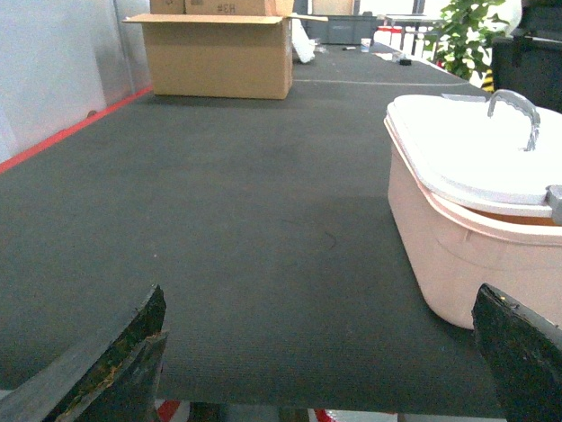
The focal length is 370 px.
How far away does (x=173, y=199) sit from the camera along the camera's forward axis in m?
0.61

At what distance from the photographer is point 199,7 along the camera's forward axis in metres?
1.12

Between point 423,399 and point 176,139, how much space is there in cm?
74.8

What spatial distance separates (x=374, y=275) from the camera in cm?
43.8

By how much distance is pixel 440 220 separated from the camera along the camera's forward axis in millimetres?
317

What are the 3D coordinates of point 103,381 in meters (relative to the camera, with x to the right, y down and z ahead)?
(-0.034, 0.033, 0.070)

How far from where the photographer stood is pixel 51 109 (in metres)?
0.90

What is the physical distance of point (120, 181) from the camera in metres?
0.67

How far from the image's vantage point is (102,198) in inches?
24.22

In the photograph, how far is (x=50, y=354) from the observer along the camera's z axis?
1.156ft

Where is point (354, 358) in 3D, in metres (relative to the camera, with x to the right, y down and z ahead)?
(0.071, 0.144, 0.347)

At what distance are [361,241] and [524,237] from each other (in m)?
0.25

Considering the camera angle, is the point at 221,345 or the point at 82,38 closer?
the point at 221,345

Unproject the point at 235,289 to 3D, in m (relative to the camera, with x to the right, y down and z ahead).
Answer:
(-0.054, 0.091, 0.421)

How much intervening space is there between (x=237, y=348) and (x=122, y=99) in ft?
3.67

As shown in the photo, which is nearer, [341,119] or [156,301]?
[156,301]

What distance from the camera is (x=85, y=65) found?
1.02 meters

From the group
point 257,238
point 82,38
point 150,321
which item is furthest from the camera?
point 82,38

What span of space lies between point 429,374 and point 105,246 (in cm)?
42.4

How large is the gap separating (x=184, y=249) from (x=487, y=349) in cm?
43.7

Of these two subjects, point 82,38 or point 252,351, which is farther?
point 82,38

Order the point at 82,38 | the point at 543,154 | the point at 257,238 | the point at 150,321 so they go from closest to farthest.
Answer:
the point at 150,321, the point at 543,154, the point at 257,238, the point at 82,38

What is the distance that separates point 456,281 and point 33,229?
0.56 metres
